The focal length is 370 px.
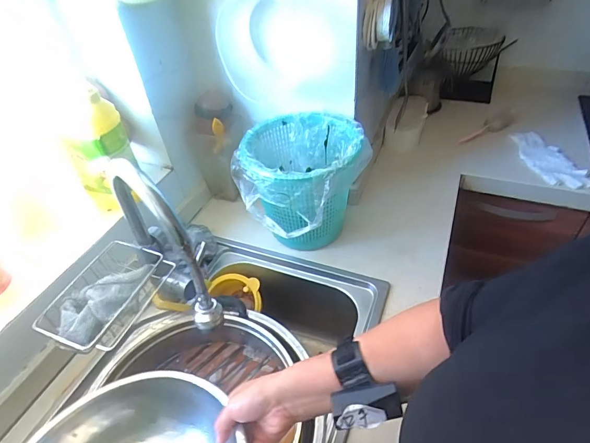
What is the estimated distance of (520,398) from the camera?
208 mm

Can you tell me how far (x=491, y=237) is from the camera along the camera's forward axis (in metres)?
1.116

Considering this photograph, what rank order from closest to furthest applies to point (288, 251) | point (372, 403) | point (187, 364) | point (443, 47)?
point (372, 403) < point (187, 364) < point (288, 251) < point (443, 47)

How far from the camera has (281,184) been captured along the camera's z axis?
65.4 cm

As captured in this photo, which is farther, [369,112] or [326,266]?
[369,112]

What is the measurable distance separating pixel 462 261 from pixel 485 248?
0.117 m

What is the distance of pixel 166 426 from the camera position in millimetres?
494

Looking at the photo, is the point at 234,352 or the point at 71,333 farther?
the point at 234,352

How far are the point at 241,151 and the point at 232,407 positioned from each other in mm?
436

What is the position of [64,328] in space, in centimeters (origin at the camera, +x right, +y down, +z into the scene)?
(-33.4, 15.5, 54.0)

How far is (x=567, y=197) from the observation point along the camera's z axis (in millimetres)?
916

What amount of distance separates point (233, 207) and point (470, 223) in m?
0.689

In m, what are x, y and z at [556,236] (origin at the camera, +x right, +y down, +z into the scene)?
(0.723, 0.041, 1.031)

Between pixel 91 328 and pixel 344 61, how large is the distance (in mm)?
668

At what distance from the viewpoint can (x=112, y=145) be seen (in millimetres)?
648

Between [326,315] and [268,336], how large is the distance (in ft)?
0.609

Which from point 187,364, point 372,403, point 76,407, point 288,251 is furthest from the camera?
point 288,251

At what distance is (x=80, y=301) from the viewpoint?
1.862 feet

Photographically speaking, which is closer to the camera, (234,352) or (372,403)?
(372,403)

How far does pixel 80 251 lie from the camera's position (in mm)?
709

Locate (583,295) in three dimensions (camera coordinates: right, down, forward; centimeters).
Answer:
(16.9, 4.3, 21.9)

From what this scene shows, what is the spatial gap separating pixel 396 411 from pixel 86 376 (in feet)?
1.748

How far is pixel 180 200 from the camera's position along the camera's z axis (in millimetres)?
885
